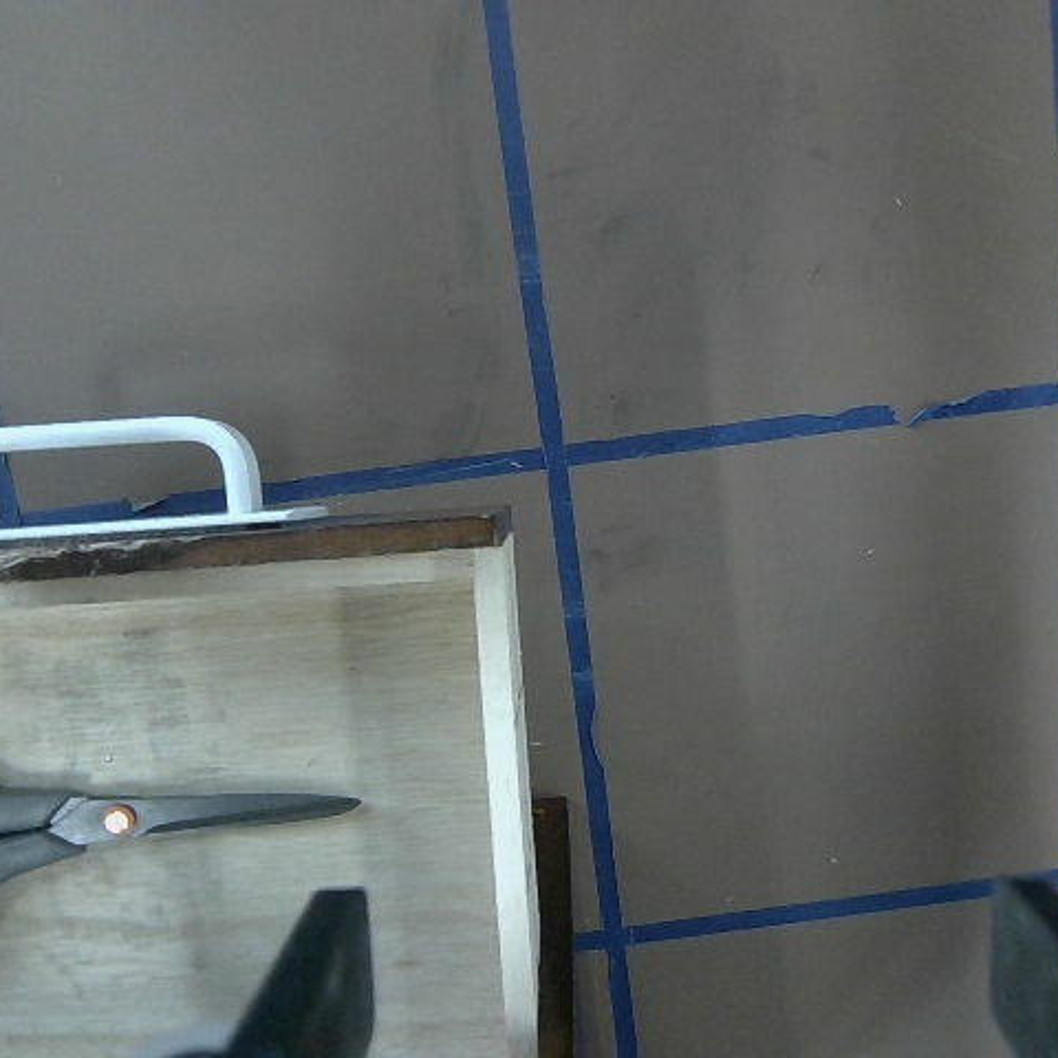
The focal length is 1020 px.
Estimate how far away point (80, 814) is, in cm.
34.4
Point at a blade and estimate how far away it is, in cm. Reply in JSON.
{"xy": [91, 821], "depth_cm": 34.4}
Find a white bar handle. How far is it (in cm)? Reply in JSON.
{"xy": [223, 439], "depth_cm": 30.7}
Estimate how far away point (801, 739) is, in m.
0.49
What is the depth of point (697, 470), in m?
0.46
